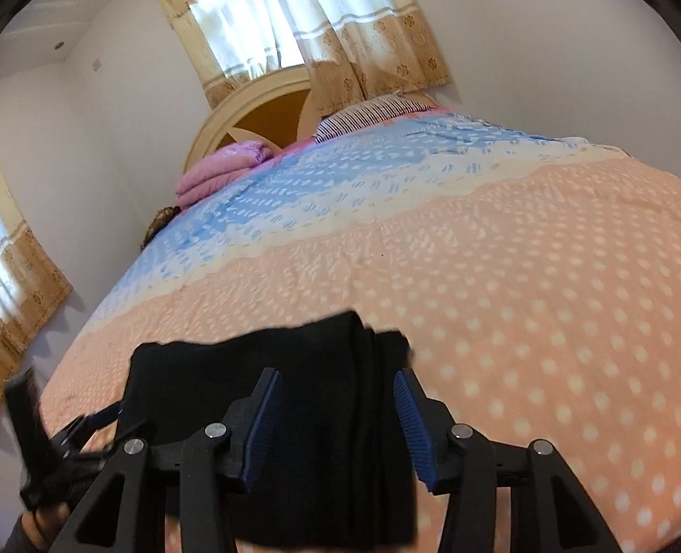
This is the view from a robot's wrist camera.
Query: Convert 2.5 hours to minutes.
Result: 150 minutes
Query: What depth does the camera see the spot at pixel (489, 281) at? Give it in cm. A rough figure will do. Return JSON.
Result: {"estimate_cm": 20}
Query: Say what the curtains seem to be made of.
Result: Patterned fabric
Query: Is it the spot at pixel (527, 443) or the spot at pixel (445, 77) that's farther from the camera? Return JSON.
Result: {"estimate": "spot at pixel (445, 77)"}
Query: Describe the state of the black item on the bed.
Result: It is folded.
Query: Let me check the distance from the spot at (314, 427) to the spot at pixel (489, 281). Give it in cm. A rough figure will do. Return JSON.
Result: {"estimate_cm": 16}
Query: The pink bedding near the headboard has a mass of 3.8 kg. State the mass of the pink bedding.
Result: 3.8 kg
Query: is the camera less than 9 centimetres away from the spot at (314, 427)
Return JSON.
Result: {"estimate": false}
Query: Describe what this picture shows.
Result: A gripper with two dark jaws is in front of black cloth on a bed with a peach, cream and blue spotted cover, in a room with white walls and patterned curtains.
